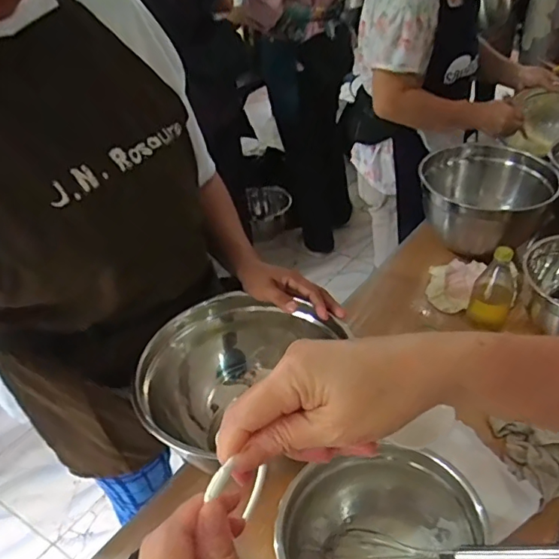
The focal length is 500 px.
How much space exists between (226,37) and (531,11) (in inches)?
57.69

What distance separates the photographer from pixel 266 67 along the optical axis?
184.4 centimetres

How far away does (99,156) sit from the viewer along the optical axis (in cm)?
59.1

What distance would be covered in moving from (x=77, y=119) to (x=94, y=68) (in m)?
0.06

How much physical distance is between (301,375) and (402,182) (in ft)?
3.80

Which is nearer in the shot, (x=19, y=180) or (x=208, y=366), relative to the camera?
(x=19, y=180)

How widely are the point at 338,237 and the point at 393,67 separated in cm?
126.6

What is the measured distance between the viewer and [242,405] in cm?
25.2

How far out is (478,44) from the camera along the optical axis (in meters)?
1.24

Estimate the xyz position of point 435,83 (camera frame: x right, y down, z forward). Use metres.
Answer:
(0.448, -0.549, 1.462)

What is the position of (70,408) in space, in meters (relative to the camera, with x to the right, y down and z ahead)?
(-0.275, 0.176, 0.701)

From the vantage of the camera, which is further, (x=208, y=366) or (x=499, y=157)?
(x=499, y=157)

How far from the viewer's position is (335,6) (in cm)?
168.9

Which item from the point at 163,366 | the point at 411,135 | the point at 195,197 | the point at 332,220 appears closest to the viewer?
the point at 163,366

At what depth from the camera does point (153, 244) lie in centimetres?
63.2

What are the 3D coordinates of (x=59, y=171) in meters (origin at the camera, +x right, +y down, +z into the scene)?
(-0.216, -0.103, 0.564)

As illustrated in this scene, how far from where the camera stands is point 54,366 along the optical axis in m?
0.66

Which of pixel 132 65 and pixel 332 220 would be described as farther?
pixel 332 220

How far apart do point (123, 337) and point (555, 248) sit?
69.7cm

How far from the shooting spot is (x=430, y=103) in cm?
114.3

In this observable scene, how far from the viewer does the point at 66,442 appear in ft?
2.42

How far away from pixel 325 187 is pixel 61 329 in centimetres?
174.2

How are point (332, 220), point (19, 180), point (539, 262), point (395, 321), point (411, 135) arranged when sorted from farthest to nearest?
point (332, 220), point (411, 135), point (395, 321), point (539, 262), point (19, 180)
